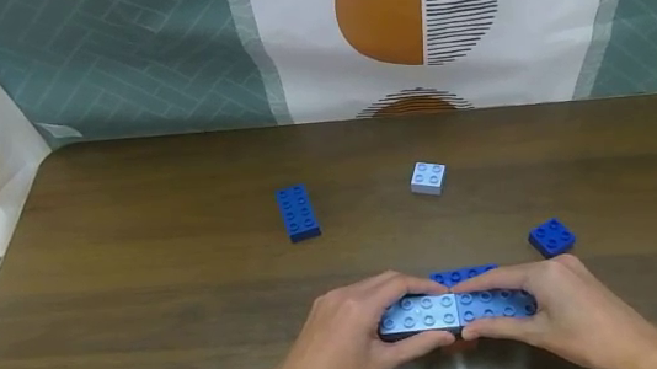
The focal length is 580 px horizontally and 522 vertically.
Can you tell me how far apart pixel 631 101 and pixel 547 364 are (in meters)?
0.36

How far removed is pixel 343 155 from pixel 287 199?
0.10m

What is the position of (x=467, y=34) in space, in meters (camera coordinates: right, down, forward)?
(0.138, -0.165, 0.575)

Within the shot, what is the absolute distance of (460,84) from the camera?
2.119 ft

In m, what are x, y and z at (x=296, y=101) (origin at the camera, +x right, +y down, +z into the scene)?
(-0.035, -0.104, 0.674)

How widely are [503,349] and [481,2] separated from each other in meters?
0.36

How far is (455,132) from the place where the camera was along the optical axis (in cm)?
67.0

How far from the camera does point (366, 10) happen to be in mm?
561

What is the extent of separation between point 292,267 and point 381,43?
0.872 feet

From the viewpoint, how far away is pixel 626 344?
363 mm

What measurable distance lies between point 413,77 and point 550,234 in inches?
9.48

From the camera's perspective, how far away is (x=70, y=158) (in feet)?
2.50

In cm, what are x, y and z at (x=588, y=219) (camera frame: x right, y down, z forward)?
(25.9, 3.8, 55.5)

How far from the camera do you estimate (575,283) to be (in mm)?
387

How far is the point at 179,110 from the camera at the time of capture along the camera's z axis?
69.0 centimetres

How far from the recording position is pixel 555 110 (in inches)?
25.90

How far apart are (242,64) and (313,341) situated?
344 mm

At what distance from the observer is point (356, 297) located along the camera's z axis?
0.43m
